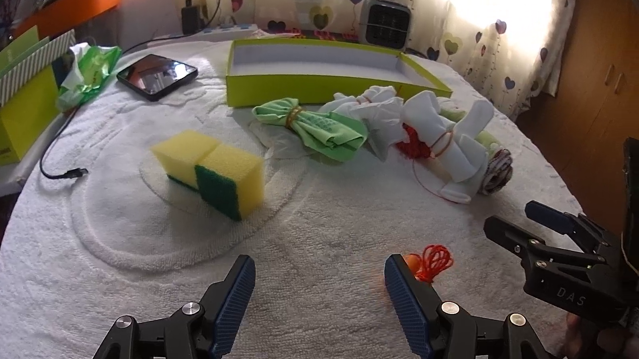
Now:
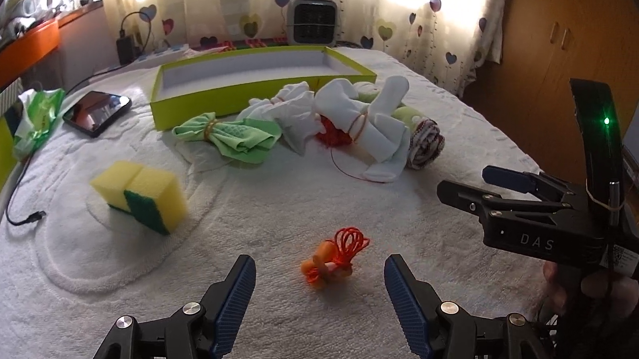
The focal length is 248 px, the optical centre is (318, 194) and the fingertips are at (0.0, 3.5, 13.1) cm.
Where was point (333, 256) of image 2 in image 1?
[416, 270]
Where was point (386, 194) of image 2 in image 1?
[459, 215]
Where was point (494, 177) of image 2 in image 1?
[536, 213]
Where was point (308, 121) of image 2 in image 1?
[396, 128]
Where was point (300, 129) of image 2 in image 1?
[388, 134]
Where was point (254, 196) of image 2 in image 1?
[336, 195]
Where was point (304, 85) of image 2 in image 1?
[391, 90]
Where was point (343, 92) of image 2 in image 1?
[432, 106]
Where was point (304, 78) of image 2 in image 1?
[385, 82]
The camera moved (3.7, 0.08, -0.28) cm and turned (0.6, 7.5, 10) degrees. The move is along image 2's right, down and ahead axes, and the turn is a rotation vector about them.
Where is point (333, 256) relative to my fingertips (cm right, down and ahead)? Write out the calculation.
Same point in image 1: (416, 270)
Lens distortion: too large to triangulate
Depth by eye: about 13.6 cm
Right of the camera = (x - centre x) * depth / focal length = (333 - 318) * 13.6 / 248 = 0.8 cm
Down from the camera = (y - centre y) * depth / focal length = (256 - 194) * 13.6 / 248 = 3.4 cm
Offset = (right, down, depth) - fingertips = (0.8, 3.4, 13.6) - (0.0, 3.5, 13.1) = (0.8, -0.1, 0.5) cm
Between the fingers? maybe
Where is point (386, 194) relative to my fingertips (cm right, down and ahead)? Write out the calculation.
Same point in image 1: (459, 215)
Lens distortion: too large to triangulate
Depth by eye: about 19.4 cm
Right of the camera = (x - centre x) * depth / focal length = (386 - 318) * 19.4 / 248 = 5.3 cm
Down from the camera = (y - centre y) * depth / focal length = (194 - 194) * 19.4 / 248 = 0.0 cm
Offset = (right, down, depth) - fingertips = (5.3, 0.0, 19.4) - (0.0, 3.5, 13.1) = (5.3, -3.5, 6.3) cm
Between the fingers? no
